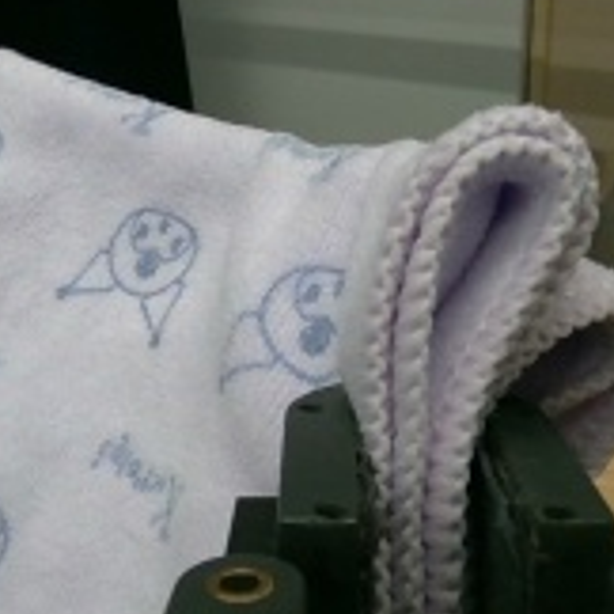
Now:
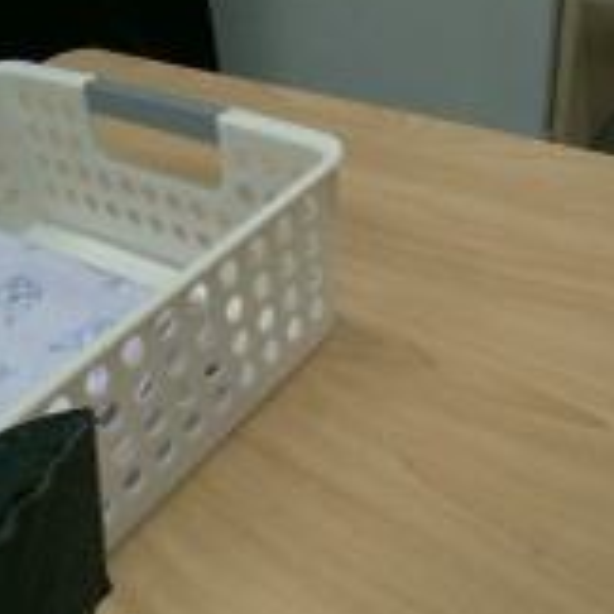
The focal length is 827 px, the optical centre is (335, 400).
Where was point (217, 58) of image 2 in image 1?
hidden
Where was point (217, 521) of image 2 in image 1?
out of view
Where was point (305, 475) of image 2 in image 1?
out of view
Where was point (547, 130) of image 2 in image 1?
hidden
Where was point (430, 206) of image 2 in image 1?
hidden
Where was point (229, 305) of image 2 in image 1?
hidden
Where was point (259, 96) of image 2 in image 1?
hidden
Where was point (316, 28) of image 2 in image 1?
hidden
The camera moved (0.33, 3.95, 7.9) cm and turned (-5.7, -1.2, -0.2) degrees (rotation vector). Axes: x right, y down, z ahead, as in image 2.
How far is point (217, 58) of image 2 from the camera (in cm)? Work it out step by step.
Same point in image 1: hidden, so can't triangulate
Depth ≈ 159.1 cm
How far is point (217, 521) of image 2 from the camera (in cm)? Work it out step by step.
Same point in image 1: out of view, so can't triangulate
Depth ≈ 28.5 cm
